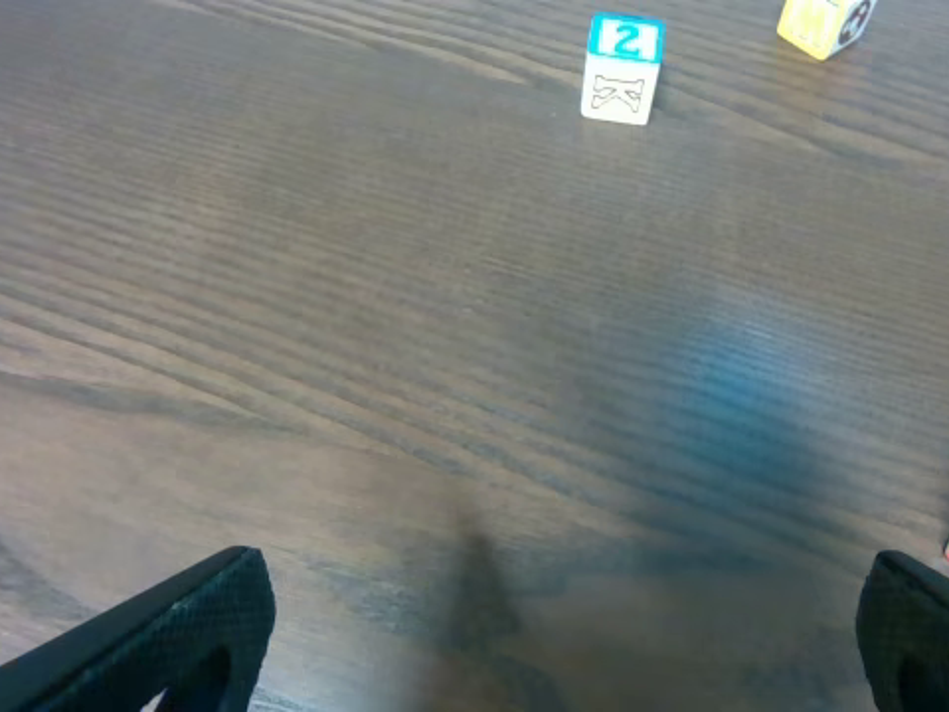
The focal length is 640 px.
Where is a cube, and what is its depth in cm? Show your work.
Position in the image: (817, 36)
Edges: (777, 30), (862, 30)
Size in the image = 862 − 777 = 85 px
True size ≈ 4.0 cm
Depth = focal length × true size ÷ size in the image = 640 × 4.0 ÷ 85 = 30.1 cm
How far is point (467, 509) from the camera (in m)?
0.188
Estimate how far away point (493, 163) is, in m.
0.260
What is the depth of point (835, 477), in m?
0.201
